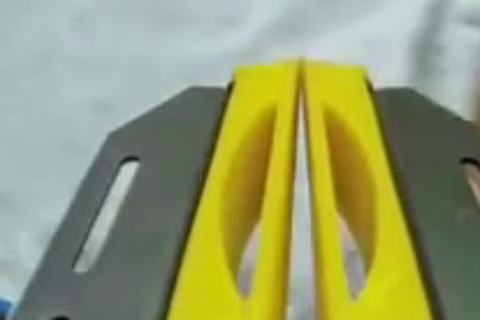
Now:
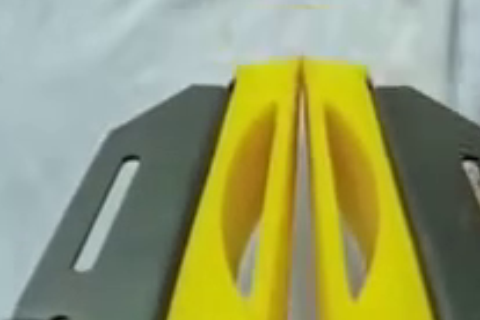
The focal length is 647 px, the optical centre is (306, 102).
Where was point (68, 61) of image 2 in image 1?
[190, 45]
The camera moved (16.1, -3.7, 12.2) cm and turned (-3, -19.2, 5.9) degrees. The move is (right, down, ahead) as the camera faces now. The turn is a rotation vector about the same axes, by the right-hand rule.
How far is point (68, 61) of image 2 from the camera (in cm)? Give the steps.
In image 1: (190, 45)
Lens distortion: too large to triangulate
Depth by eye ≈ 27.3 cm
